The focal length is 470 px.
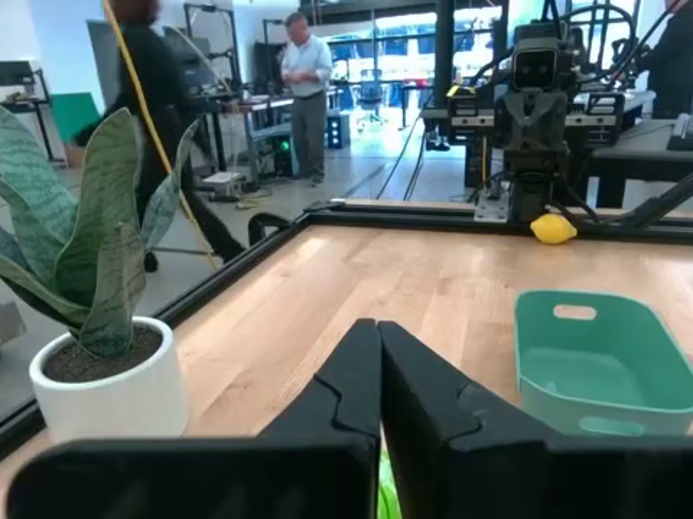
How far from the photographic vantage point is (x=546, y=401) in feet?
0.938

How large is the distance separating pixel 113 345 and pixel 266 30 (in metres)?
4.967

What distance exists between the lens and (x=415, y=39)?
4531mm

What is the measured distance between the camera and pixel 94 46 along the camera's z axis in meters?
5.469

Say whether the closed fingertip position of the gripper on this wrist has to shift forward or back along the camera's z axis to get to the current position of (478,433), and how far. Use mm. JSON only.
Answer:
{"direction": "back", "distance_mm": 51}

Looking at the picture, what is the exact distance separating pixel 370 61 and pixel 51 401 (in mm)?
4904

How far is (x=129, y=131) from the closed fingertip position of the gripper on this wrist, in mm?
179

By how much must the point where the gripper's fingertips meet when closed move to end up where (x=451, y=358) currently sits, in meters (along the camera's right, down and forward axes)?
(0.088, 0.071, 0.321)

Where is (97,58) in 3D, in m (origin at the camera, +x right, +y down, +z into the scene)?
(-2.960, -2.393, 5.481)

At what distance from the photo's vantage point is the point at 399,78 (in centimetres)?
468.6

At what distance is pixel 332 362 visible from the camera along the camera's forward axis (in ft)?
0.271

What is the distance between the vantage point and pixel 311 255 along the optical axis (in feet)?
2.283

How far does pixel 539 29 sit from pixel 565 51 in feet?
0.151

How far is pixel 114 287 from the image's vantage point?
0.278 metres

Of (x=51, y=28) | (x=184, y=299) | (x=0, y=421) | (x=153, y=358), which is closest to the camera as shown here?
(x=153, y=358)

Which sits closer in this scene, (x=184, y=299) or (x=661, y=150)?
(x=184, y=299)

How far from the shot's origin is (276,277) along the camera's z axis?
0.624 m

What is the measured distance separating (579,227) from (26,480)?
30.49 inches

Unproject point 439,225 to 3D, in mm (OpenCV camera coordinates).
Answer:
(153, -56, 772)

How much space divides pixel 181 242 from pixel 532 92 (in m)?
3.313

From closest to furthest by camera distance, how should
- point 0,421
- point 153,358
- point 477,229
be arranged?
1. point 153,358
2. point 0,421
3. point 477,229

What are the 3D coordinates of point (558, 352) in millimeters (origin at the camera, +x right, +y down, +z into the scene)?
(190, 84, 420)

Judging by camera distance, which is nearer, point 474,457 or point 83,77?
point 474,457

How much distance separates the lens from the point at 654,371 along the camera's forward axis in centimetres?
34.9

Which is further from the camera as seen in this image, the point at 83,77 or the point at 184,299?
the point at 83,77

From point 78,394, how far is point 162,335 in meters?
0.072

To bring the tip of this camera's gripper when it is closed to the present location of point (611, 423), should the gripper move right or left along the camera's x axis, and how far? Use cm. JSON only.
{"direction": "right", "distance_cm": 14.8}
